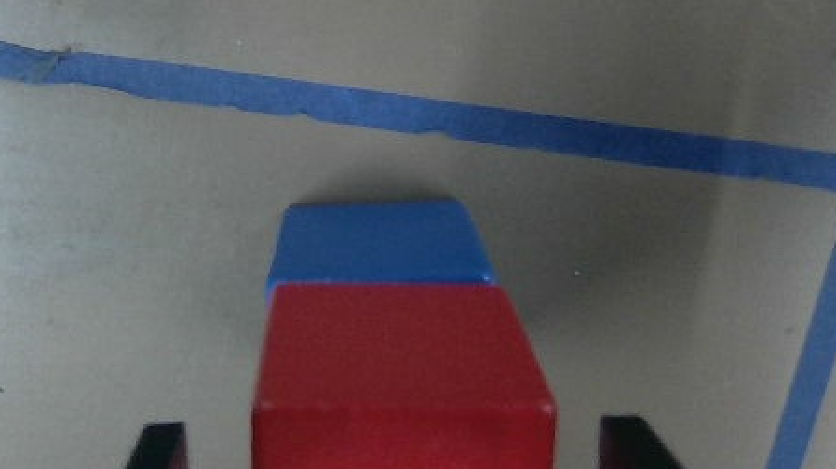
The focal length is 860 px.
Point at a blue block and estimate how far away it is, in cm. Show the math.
Pixel: (378, 246)
Edge pixels: (275, 254), (479, 236)
Apparent size = √((479 - 275)² + (254 - 236)²) = 205 px
Real size ≈ 4.9 cm
Depth = focal length × real size / apparent size = 860 × 4.9 / 205 = 20.6 cm
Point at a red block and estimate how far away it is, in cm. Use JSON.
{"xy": [406, 442], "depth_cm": 13.8}
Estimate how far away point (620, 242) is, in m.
0.232
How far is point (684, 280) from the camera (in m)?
0.235
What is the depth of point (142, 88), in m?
0.224
